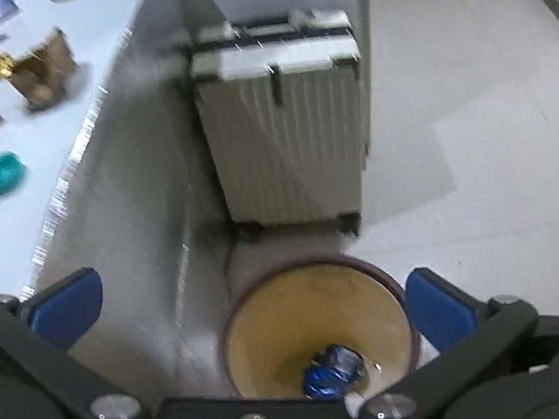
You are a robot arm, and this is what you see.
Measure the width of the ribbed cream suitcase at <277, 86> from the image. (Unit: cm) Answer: 34.0
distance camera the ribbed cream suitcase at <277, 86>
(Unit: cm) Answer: 91.6
